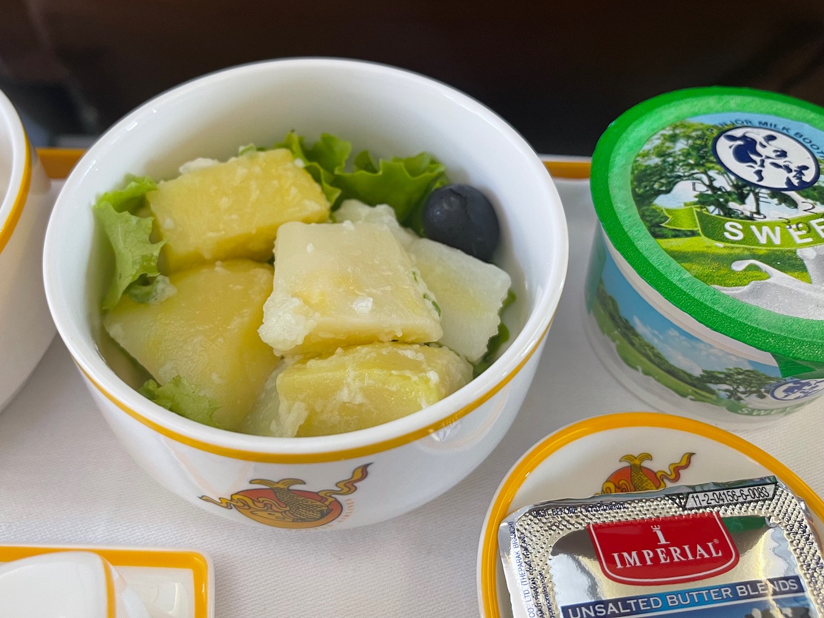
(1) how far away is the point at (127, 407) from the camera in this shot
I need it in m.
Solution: 0.177 meters
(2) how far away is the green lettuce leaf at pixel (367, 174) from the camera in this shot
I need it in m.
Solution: 0.230 meters
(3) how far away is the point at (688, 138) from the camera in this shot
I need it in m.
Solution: 0.223 meters
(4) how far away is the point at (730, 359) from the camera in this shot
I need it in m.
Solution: 0.201 meters
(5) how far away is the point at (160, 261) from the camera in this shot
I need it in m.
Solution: 0.216 meters
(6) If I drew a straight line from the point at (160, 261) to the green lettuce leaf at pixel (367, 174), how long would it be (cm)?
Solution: 5.0 centimeters
